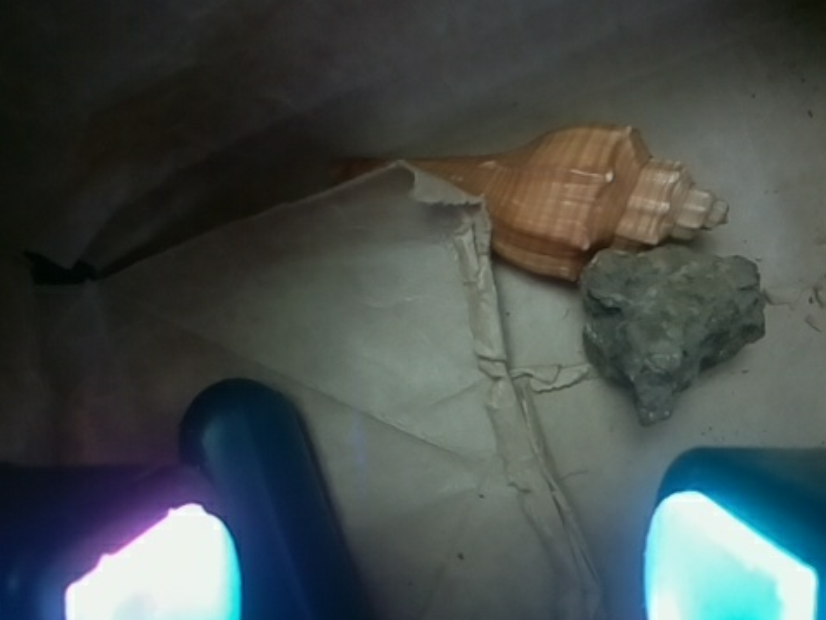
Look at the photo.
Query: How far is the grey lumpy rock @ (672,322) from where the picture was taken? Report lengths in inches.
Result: Maybe 4.1 inches.
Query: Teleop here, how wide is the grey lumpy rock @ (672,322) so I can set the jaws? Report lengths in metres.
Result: It's about 0.034 metres across.
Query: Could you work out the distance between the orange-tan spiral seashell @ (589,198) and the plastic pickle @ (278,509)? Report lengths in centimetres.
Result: Roughly 8.8 centimetres.
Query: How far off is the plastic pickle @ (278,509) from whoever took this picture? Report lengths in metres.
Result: Roughly 0.117 metres.
